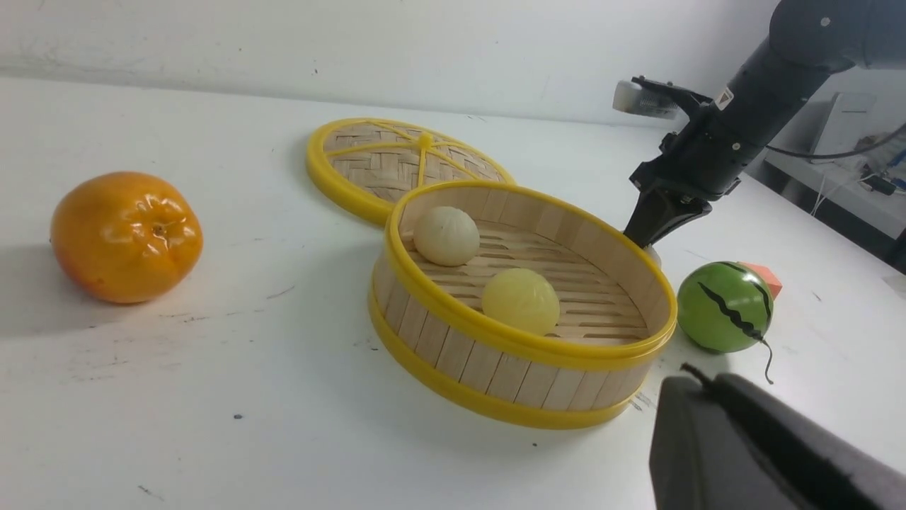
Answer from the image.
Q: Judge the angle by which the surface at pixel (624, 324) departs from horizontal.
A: 10 deg
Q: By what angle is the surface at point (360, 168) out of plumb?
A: 74 deg
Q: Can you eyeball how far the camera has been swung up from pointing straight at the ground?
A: 60 deg
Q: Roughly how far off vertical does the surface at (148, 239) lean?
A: 41 deg
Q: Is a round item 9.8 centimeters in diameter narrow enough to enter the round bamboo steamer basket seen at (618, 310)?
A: yep
